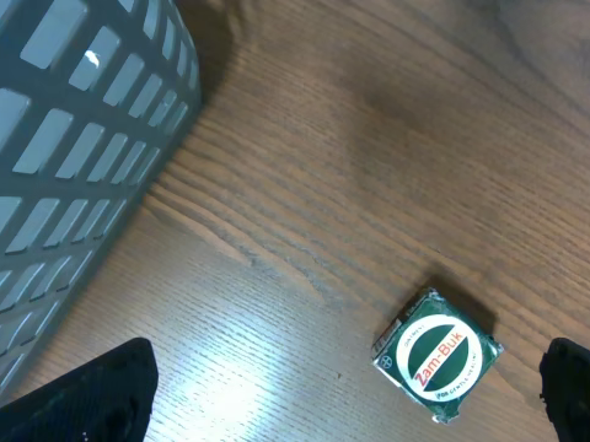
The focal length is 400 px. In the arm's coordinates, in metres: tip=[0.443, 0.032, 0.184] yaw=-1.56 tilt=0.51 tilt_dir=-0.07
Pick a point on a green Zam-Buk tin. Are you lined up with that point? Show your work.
Green Zam-Buk tin: at (434, 350)
Spot straight below the gripper: (332, 281)
Error right in the picture ≈ 0.067 m
Error up in the picture ≈ -0.042 m
Picture right, in the arm's axes = (cos(yaw), sin(yaw)) = (cos(-1.56), sin(-1.56)) = (0.011, -1.000)
Picture up, in the arm's axes = (-sin(yaw), cos(yaw)) = (1.000, 0.011)
Move = error right * picture right + error up * picture up = 0.067 * (0.011, -1.000) + (-0.042) * (1.000, 0.011) = (-0.041, -0.067) m
Goal = tip + move = (0.443, 0.032) + (-0.041, -0.067) = (0.402, -0.035) m
Distance to move = sqrt((-0.041)^2 + (-0.067)^2) = 0.079 m
Lined up (within 0.02 m)? 0.079 >= 0.02, so no
